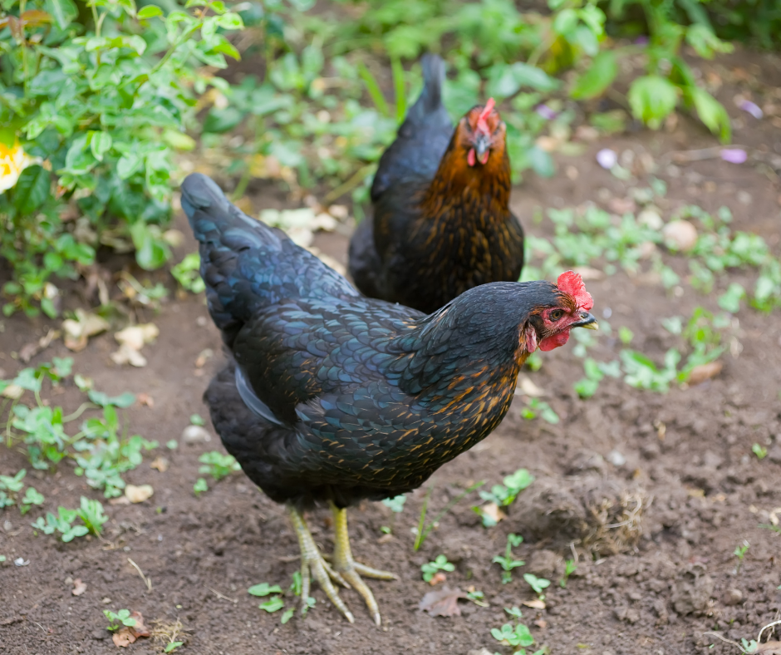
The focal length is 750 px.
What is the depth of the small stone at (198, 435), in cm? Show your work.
Endpoints: (181, 435), (210, 435)
True size ≈ 13.3 cm
Apparent size = 210 − 181 = 29 px
Depth = focal length × true size ÷ apparent size = 750 × 13.3 ÷ 29 = 344.0 cm
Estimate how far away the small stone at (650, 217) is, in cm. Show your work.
Endpoints: (639, 213), (663, 225)
True size ≈ 17.9 cm
Apparent size = √((663 − 639)² + (225 − 213)²) = 27 px
Depth = focal length × true size ÷ apparent size = 750 × 17.9 ÷ 27 = 497.2 cm
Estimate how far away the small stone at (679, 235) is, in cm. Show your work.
Endpoints: (662, 235), (697, 235)
True size ≈ 22.5 cm
Apparent size = 697 − 662 = 35 px
Depth = focal length × true size ÷ apparent size = 750 × 22.5 ÷ 35 = 482.1 cm
